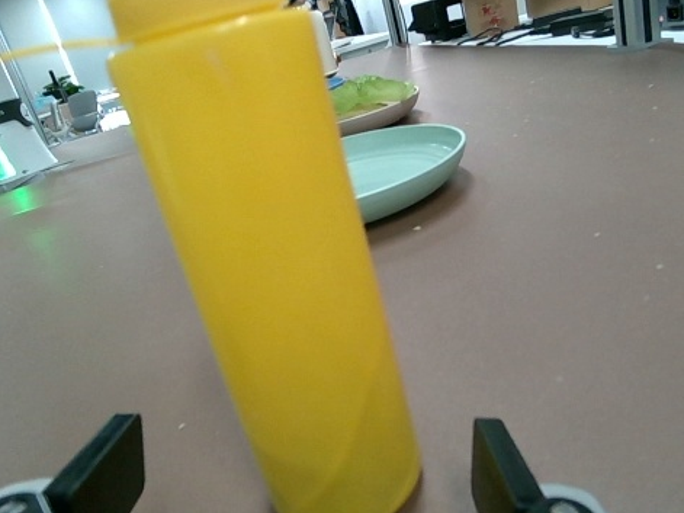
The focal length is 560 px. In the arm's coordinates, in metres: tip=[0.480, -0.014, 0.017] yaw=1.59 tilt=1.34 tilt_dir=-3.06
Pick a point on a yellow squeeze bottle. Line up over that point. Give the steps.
Yellow squeeze bottle: at (253, 223)
Spot straight below the gripper: (313, 429)
Offset right in the image: about 0.009 m (measured in the arm's xy plane; from this camera angle, the point appears left of the landing spot)
Offset up in the image: about -0.022 m (measured in the arm's xy plane; from this camera angle, the point appears above the landing spot)
Image right, in the arm's axes = (cos(yaw), sin(yaw)) = (cos(1.59), sin(1.59)) = (-0.019, 1.000)
Image up, in the arm's axes = (-sin(yaw), cos(yaw)) = (-1.000, -0.019)
Move = offset right * image right + offset up * image up = 0.009 * (-0.019, 1.000) + (-0.022) * (-1.000, -0.019) = (0.022, 0.009) m
New position = tip + move = (0.480, -0.014) + (0.022, 0.009) = (0.502, -0.005) m
Distance to move = sqrt(0.022^2 + 0.009^2) = 0.024 m
Lined up before the move (within 0.02 m)? 0.024 >= 0.02, so no
